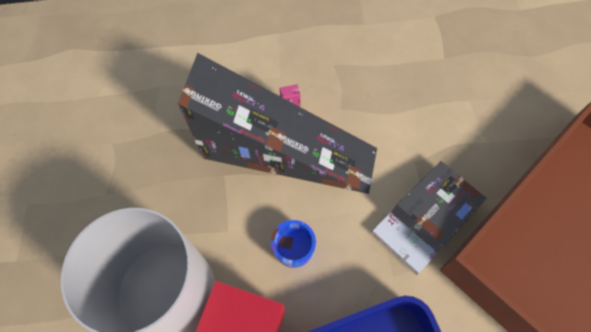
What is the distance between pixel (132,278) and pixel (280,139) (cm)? roughly 18.2 cm
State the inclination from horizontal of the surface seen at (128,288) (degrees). roughly 0 deg
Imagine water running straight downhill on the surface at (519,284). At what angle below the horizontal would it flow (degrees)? roughly 0 deg
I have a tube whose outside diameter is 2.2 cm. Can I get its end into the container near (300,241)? yes
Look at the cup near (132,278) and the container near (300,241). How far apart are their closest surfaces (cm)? roughly 5.7 cm
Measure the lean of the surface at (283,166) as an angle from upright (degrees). roughly 0 deg
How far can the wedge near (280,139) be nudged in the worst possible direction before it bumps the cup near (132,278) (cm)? roughly 8.9 cm
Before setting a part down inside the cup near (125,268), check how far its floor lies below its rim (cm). roughly 10.5 cm
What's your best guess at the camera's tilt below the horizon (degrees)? roughly 67 deg
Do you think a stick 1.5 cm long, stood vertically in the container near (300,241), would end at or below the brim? yes
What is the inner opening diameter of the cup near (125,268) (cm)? roughly 8.5 cm
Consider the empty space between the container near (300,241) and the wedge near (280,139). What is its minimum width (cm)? roughly 4.9 cm
